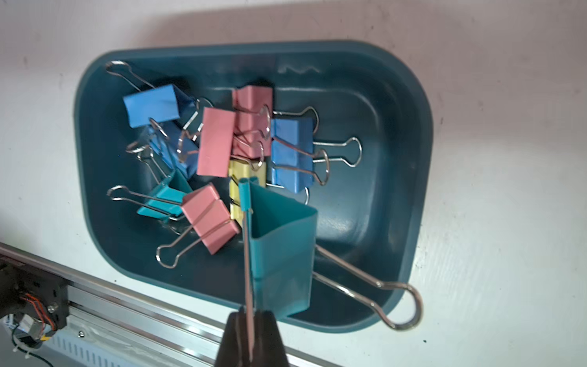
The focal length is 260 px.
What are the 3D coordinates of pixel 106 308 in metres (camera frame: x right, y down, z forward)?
(-0.236, 0.146, 0.306)

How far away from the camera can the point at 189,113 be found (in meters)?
0.225

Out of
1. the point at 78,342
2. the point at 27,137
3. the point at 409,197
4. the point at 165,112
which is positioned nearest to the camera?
the point at 409,197

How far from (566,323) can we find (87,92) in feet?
1.249

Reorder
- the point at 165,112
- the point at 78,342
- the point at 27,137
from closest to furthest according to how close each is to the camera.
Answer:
1. the point at 165,112
2. the point at 27,137
3. the point at 78,342

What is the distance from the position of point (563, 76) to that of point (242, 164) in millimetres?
215

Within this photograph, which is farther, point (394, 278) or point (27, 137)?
point (27, 137)

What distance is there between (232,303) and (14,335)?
16.80 inches

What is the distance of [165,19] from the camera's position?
8.73 inches

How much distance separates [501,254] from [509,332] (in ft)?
0.190

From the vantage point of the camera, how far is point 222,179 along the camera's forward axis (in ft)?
0.780

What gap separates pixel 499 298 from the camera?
22.1 cm

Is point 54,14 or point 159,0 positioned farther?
point 54,14

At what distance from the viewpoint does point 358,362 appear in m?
0.255

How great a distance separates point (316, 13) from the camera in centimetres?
20.2

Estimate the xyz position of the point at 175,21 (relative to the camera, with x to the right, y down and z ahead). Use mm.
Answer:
(-106, -135, 220)

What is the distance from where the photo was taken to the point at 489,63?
0.628 ft

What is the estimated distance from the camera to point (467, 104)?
7.79 inches

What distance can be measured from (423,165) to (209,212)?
16.4cm

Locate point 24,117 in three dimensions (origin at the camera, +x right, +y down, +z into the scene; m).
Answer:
(-0.325, -0.074, 0.275)

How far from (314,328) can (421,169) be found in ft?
0.371

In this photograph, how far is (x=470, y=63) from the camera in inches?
7.60
